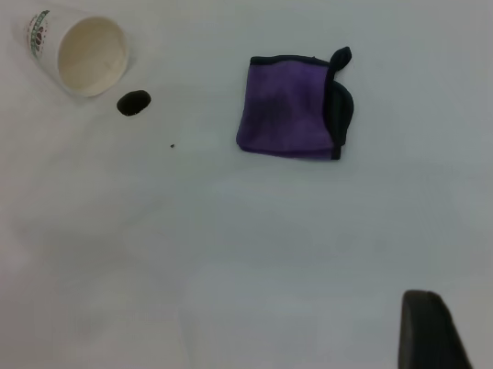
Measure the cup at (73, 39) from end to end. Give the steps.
Physical size ≈ 11.1 cm
Edges: (43, 10), (116, 82)
Size in the image = √((116 − 43)² + (82 − 10)²) = 103 px
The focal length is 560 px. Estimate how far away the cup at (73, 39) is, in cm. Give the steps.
Distance = focal length × physical size / size in the image = 560 × 11.1 / 103 = 60.3 cm
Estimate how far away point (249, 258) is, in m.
0.506
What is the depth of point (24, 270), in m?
0.513
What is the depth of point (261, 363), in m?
0.455
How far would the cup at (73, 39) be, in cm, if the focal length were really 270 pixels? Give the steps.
Distance = focal length × physical size / size in the image = 270 × 11.1 / 103 = 29.1 cm
